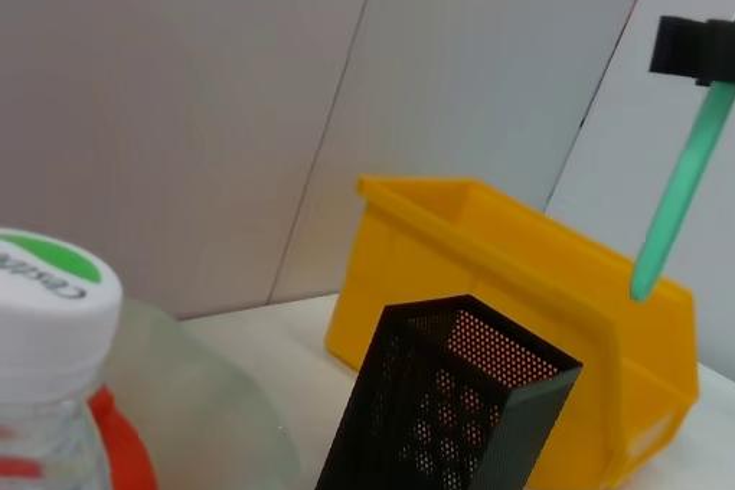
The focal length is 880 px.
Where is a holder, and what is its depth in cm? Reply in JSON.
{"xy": [440, 433], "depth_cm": 37.3}
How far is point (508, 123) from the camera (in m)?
0.776
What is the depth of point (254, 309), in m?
0.594
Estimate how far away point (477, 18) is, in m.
0.649
